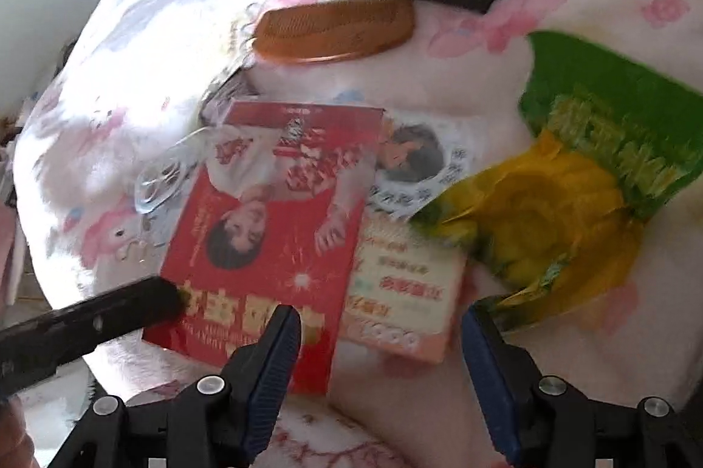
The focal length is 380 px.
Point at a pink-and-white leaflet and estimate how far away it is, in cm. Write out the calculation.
Location: (409, 286)
Opposite edges: (350, 274), (457, 302)
Apparent size = sqrt((457 - 350)^2 + (302 - 274)^2) = 111 px
Actual size ≈ 4.2 cm
Distance = focal length * actual size / apparent size = 380 * 4.2 / 111 = 14.4 cm
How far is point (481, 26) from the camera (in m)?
0.18
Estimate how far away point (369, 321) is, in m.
0.13
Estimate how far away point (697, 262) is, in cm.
11.4
